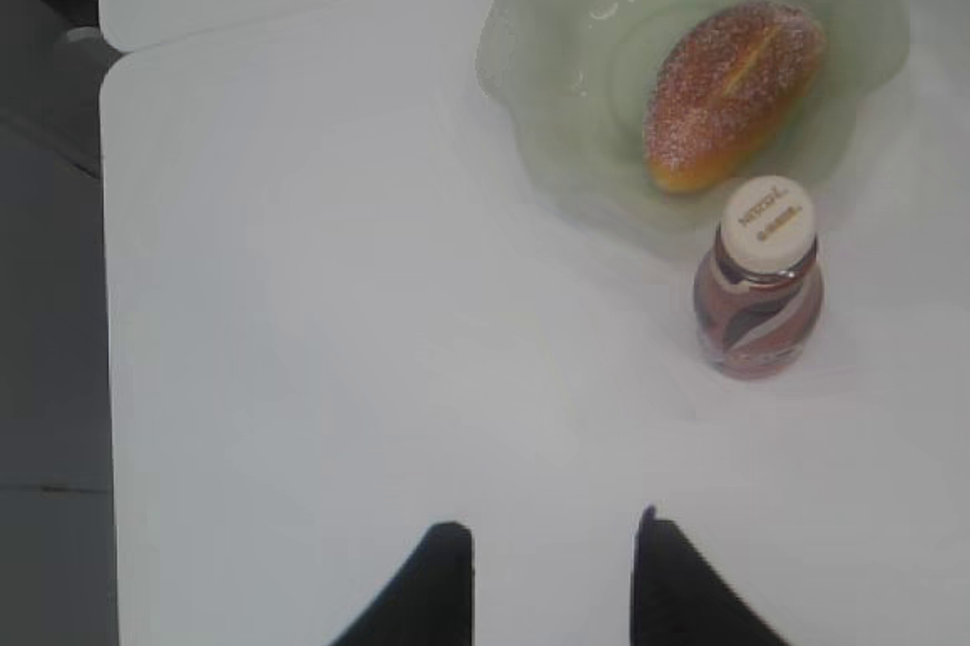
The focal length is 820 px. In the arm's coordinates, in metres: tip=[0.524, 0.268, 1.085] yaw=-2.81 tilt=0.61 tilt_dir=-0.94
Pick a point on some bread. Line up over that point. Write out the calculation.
Bread: at (738, 72)
Going straight down, the gripper lands at: (668, 555)
Error right in the picture ≈ 0.043 m
Error up in the picture ≈ 0.233 m
Picture right, in the arm's axes = (cos(yaw), sin(yaw)) = (cos(-2.81), sin(-2.81)) = (-0.946, -0.326)
Picture up, in the arm's axes = (-sin(yaw), cos(yaw)) = (0.326, -0.946)
Move = error right × picture right + error up × picture up = 0.043 × (-0.946, -0.326) + 0.233 × (0.326, -0.946) = (0.035, -0.234) m
Goal = tip + move = (0.524, 0.268) + (0.035, -0.234) = (0.559, 0.034) m
Distance to move = √(0.035² + (-0.234)²) = 0.237 m
Lined up before moving (within 0.02 m)? 0.237 ≥ 0.02, so no
